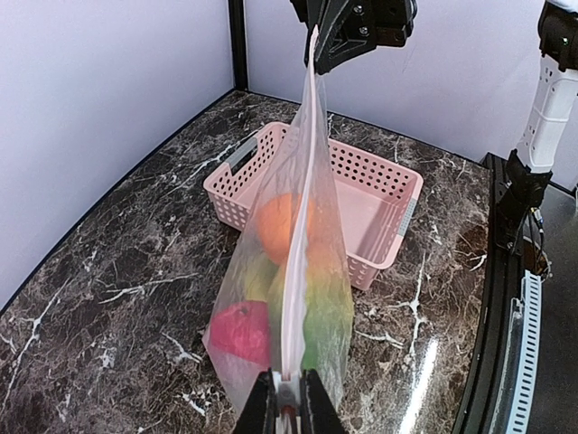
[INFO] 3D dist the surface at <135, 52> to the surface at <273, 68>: 40 cm
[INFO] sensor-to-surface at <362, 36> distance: 21 cm
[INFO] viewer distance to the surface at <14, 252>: 42 cm
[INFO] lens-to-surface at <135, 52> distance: 52 cm
